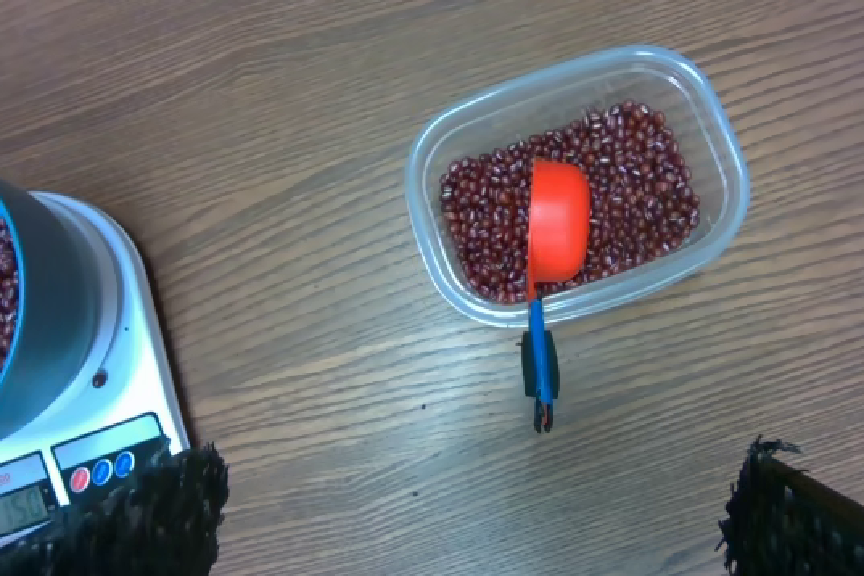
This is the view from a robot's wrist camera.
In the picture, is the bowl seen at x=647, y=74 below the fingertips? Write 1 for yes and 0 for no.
0.
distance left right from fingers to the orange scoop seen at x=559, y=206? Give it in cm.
Right by 3.4 cm.
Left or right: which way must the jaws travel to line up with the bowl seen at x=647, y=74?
Right.
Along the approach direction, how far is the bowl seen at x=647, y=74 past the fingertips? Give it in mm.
216 mm.
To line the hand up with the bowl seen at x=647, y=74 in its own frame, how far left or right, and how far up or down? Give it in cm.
Right by 8.2 cm, up by 5.9 cm.
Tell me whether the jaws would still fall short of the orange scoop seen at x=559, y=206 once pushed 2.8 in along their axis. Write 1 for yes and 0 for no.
1
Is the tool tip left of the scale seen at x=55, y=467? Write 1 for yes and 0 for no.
0
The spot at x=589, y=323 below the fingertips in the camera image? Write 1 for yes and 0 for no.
0.
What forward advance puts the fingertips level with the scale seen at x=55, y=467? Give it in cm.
16.1 cm.
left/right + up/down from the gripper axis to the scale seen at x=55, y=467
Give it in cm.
Left by 25.5 cm, down by 15.3 cm.
